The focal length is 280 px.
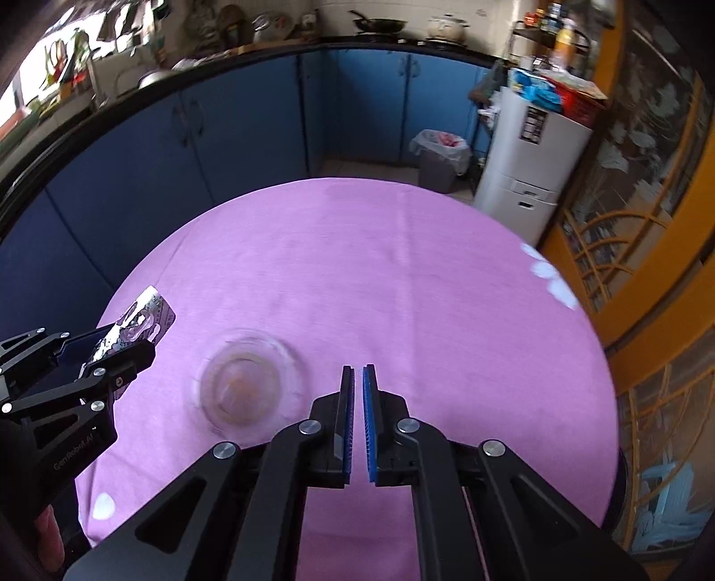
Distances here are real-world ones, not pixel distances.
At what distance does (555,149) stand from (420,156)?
0.747 meters

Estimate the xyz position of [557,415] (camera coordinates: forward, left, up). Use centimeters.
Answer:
(16.4, -16.0, -8.9)

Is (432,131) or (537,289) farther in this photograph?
(432,131)

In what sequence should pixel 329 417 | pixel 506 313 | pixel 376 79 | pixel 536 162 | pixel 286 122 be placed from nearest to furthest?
pixel 329 417
pixel 506 313
pixel 536 162
pixel 286 122
pixel 376 79

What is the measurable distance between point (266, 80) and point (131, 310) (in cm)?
97.5

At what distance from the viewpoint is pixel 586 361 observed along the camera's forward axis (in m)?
0.187

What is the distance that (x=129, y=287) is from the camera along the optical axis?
23.8 centimetres

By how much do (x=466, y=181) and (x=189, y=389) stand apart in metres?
1.646

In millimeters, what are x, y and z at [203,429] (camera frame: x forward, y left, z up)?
(161, 112, -91)

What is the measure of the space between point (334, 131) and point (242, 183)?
3.058 feet

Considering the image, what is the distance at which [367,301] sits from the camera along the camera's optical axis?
227mm

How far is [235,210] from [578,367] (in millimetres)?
411

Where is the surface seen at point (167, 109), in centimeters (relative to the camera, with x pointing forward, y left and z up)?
(37.1, 41.0, 41.8)

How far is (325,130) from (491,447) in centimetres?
173.1

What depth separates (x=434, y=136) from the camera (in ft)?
4.129

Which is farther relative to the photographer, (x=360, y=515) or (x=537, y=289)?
(x=537, y=289)

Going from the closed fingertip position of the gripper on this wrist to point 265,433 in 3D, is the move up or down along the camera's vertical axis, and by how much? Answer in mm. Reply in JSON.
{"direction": "down", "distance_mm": 51}

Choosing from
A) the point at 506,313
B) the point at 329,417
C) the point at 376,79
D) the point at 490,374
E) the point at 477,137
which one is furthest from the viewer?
the point at 477,137

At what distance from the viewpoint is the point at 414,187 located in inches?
12.94

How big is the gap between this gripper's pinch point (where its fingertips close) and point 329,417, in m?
0.047

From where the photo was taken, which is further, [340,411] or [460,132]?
[460,132]

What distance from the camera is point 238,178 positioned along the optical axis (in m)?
0.748

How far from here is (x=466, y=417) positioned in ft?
0.559

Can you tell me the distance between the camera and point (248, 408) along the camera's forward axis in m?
0.173

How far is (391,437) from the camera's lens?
0.075m

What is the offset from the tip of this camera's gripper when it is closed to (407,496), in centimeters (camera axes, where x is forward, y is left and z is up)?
(1.2, -3.0, -8.5)

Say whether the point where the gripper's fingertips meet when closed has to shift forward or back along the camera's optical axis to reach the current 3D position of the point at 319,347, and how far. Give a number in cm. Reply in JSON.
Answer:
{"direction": "forward", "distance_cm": 7.3}
